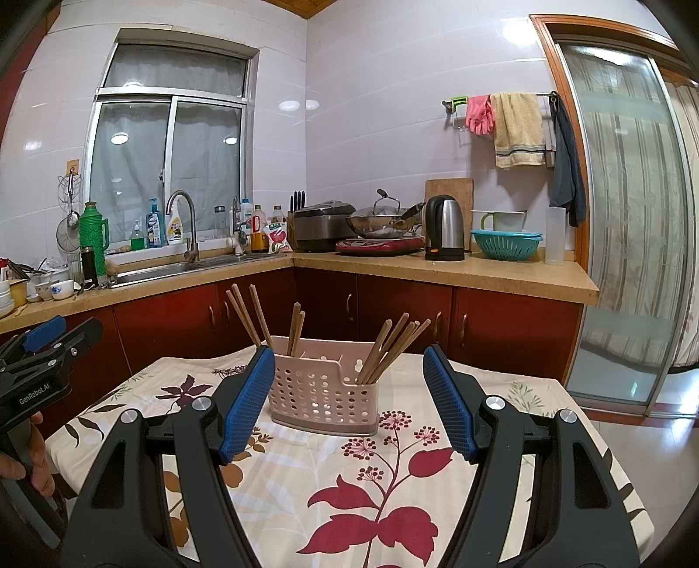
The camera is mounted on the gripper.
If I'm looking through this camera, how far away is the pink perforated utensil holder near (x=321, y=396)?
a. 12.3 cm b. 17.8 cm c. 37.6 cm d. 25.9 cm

c

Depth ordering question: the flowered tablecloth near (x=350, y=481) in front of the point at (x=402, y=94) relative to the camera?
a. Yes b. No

a

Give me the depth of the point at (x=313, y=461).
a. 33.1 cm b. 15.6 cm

a

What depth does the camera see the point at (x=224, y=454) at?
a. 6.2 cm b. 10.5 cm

a

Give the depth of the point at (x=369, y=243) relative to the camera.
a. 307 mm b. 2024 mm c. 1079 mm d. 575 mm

c

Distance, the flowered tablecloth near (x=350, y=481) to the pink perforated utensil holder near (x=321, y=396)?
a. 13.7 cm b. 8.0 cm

a

